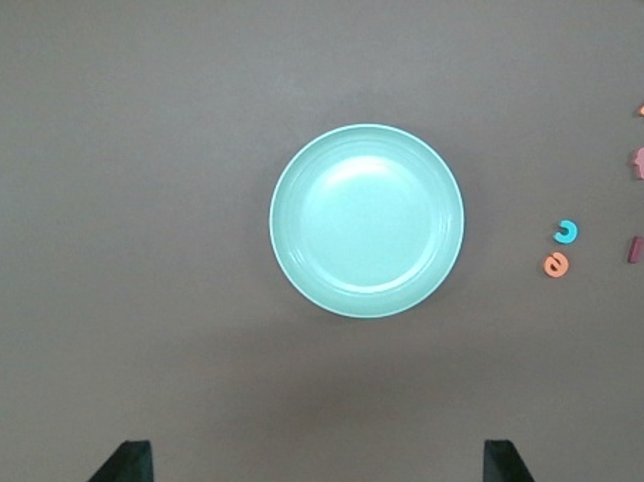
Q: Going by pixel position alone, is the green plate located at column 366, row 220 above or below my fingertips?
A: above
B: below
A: A: above
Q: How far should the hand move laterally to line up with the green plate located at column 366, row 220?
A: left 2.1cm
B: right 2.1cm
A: B: right 2.1cm
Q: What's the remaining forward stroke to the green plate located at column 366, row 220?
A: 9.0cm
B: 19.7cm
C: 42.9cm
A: C: 42.9cm
